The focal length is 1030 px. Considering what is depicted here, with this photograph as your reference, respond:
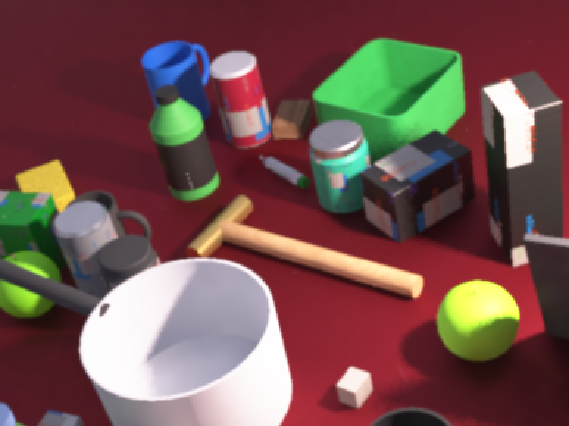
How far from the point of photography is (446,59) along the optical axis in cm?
142.0

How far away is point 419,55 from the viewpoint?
56.86 inches

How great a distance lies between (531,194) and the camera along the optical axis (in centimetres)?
111.7

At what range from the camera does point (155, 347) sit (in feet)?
3.80

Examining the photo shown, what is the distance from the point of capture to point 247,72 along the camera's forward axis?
54.97 inches

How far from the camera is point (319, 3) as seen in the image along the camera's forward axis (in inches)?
69.66

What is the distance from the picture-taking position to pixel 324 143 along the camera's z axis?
4.141 ft

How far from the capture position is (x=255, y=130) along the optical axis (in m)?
1.45

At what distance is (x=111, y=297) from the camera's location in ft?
3.57
